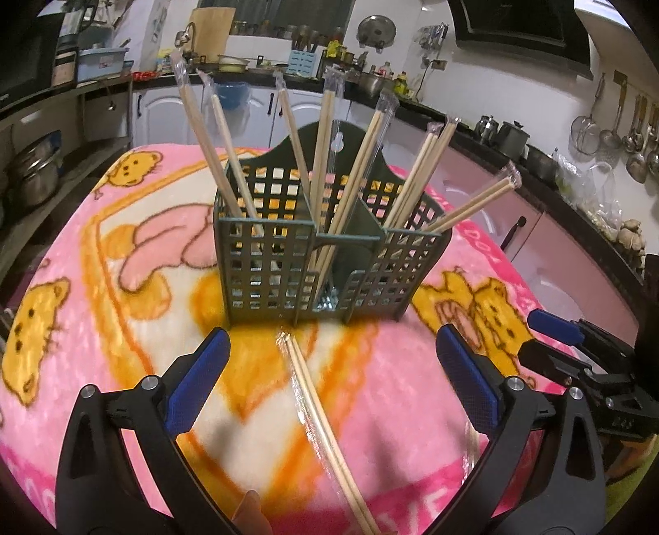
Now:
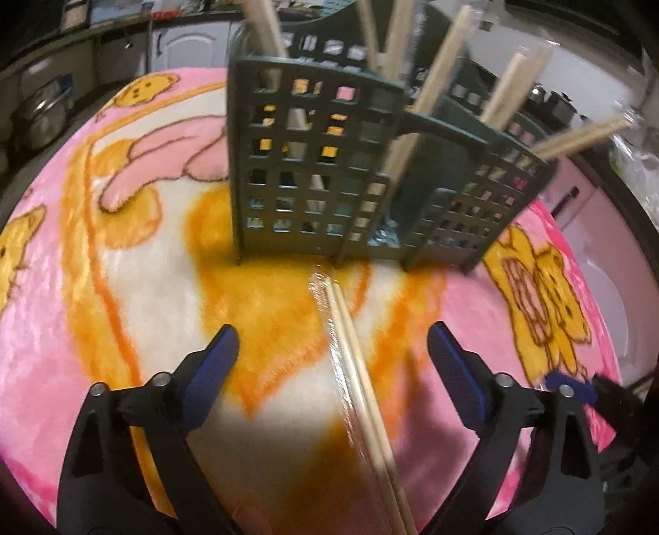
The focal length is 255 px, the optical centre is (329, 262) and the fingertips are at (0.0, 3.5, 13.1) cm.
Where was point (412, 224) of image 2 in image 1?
[342, 293]
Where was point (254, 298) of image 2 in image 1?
[241, 351]
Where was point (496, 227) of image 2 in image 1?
[411, 285]
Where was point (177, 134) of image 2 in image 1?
[170, 223]
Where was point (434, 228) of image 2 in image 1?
[357, 295]
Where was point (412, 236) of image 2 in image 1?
[343, 301]
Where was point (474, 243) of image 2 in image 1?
[396, 298]
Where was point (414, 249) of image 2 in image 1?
[347, 310]
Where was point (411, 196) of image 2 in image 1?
[342, 272]
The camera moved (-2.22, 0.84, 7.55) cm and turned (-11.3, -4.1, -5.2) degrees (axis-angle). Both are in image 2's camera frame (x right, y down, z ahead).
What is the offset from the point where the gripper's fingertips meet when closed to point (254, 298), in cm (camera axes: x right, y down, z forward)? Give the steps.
In image 1: (241, 351)
Lens distortion: small
Corrected for the turn = (241, 351) rotated by (11.3, 4.1, 5.2) degrees = (259, 289)
Shift in y = 289 - 298 = -9 px, too small to triangulate
Depth by eye ~ 12.8 cm
Right of the camera ~ -3.9 cm
Down from the camera ~ 1.9 cm
Offset = (right, down, depth) - fingertips = (-3.9, 1.9, 12.8) - (0.0, 3.5, 13.1) = (-3.9, -1.6, -0.3) cm
Between the fingers? maybe
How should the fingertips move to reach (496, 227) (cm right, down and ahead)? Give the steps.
In image 1: (411, 285)
Lens distortion: too large to triangulate
Depth by eye ~ 14.4 cm
Right of the camera ~ 11.4 cm
Down from the camera ~ -2.3 cm
Offset = (right, down, depth) - fingertips = (11.4, -2.3, 14.4) - (0.0, 3.5, 13.1) = (11.4, -5.8, 1.3) cm
Between the fingers? no
